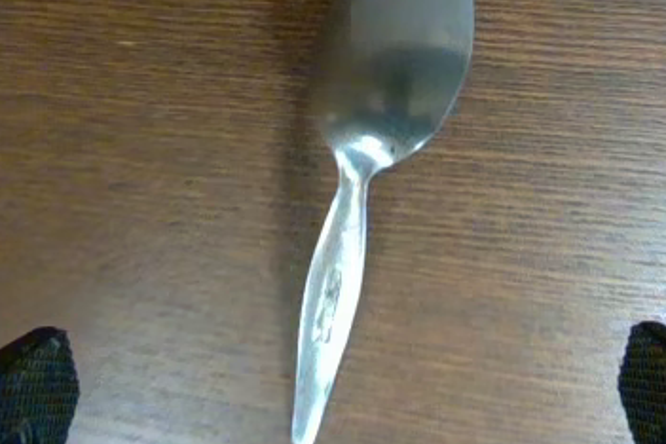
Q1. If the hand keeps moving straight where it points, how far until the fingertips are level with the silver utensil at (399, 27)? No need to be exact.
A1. Around 0.04 metres.

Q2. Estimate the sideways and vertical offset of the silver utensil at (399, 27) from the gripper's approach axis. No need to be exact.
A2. 0.01 metres to the right; 0.04 metres up.

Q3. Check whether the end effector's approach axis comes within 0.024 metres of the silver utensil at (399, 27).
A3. No.

